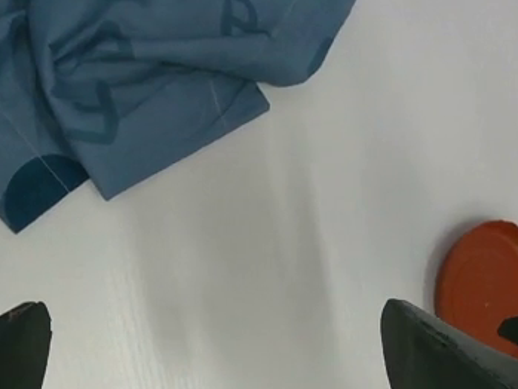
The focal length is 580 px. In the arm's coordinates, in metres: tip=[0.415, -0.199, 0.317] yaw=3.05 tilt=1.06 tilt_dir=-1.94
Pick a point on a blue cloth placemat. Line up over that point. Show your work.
Blue cloth placemat: at (74, 30)
Where the gripper would land: (35, 309)
Offset right in the image: about 0.017 m
Offset up in the image: about 0.202 m
Image right, in the arm's axes = (cos(yaw), sin(yaw)) = (cos(3.05), sin(3.05)) = (-0.996, 0.091)
Image up, in the arm's axes = (-sin(yaw), cos(yaw)) = (-0.091, -0.996)
Move = offset right * image right + offset up * image up = 0.017 * (-0.996, 0.091) + 0.202 * (-0.091, -0.996) = (-0.035, -0.200) m
Goal = tip + move = (0.415, -0.199) + (-0.035, -0.200) = (0.380, -0.399) m
Length of the move = sqrt((-0.035)^2 + (-0.200)^2) = 0.203 m
Already lined up (within 0.02 m)? 0.203 >= 0.02, so no
